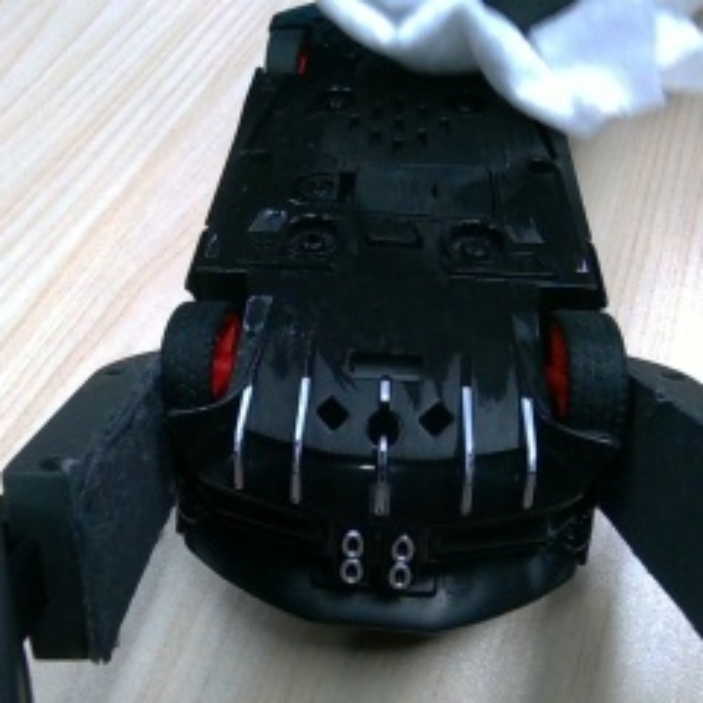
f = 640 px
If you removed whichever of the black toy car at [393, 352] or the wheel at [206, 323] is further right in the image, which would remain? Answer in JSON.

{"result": "the wheel"}

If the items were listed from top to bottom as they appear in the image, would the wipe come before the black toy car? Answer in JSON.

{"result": "yes"}

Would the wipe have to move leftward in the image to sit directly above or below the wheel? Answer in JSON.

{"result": "yes"}

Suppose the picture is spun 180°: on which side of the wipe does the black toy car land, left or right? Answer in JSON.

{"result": "right"}

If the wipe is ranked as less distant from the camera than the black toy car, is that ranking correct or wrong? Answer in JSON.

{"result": "wrong"}

